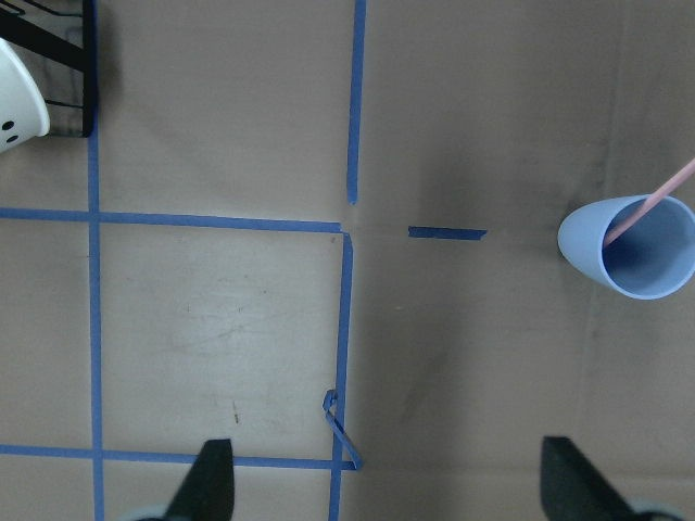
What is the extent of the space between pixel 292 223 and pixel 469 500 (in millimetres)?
332

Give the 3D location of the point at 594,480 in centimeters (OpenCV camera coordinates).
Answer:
(5.7, 5.2, 11.9)

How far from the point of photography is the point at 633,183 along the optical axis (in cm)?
46.7

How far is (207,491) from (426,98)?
1.329 feet

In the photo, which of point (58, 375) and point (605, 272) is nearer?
point (605, 272)

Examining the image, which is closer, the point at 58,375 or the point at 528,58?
the point at 528,58

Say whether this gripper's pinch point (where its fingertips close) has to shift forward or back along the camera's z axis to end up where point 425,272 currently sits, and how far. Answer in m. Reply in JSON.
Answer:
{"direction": "forward", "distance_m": 0.318}

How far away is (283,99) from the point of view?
45.6cm

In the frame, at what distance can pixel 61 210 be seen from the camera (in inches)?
18.41

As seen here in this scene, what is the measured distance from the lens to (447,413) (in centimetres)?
49.7

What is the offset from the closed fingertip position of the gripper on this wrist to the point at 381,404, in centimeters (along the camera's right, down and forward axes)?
(1.7, 8.4, 33.5)

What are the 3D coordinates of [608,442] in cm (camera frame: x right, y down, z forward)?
(25.7, 18.3, 50.2)

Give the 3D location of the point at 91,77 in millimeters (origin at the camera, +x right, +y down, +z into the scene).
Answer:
(-234, -164, 449)

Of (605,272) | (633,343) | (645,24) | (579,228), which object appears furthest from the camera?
(633,343)

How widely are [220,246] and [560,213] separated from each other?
32.1 cm

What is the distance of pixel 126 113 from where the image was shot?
45.6 cm

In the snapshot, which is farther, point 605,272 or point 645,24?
point 645,24

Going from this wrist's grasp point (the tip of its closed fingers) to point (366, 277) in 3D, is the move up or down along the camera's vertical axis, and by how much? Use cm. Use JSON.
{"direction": "up", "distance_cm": 4.2}

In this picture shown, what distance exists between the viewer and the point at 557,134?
46.1cm

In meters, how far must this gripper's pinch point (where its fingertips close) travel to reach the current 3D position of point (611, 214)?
0.291

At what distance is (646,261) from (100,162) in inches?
19.31

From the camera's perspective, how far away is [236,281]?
18.83 inches

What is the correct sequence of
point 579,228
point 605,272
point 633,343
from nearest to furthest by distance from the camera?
point 605,272 < point 579,228 < point 633,343

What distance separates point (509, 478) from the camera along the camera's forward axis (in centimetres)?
50.7

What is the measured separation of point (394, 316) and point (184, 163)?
244mm

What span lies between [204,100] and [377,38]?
0.542 feet

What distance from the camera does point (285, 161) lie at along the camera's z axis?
463mm
